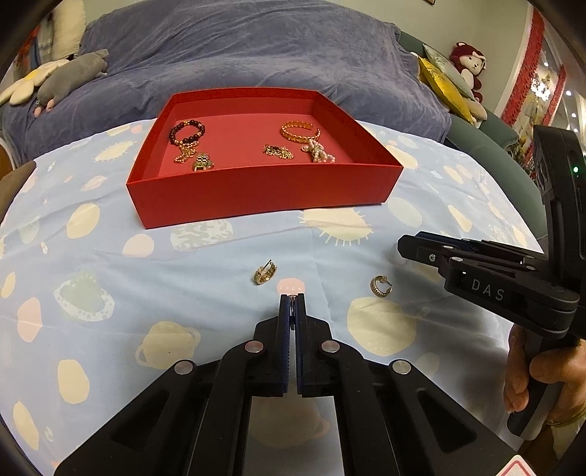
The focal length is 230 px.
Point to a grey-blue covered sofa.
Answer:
[238,55]

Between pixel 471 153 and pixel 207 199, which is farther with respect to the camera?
pixel 471 153

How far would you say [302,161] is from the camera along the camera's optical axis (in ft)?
0.839

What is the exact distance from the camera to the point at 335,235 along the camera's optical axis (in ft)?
0.612

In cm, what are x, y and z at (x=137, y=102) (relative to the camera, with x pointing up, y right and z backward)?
(48.8, -53.4, -51.5)

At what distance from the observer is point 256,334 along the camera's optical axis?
91mm

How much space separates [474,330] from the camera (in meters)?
0.154

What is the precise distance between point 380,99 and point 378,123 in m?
0.114

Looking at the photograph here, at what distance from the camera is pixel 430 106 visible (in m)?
0.858

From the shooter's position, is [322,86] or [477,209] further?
[322,86]

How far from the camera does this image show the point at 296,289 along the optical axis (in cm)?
15.6

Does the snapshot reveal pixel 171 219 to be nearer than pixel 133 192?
No

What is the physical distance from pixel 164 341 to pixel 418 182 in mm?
345

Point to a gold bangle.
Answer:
(299, 131)

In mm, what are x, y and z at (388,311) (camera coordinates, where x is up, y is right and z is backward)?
(-49, 71, -156)

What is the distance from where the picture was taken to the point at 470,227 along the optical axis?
9.91 inches

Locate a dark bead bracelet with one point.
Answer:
(187, 133)

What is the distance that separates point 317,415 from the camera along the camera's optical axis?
0.344 ft

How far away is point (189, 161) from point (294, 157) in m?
0.124

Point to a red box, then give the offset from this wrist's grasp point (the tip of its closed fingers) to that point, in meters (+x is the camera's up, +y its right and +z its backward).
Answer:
(256, 190), offset (0.078, -0.029, -0.041)

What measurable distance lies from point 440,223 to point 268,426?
0.276m
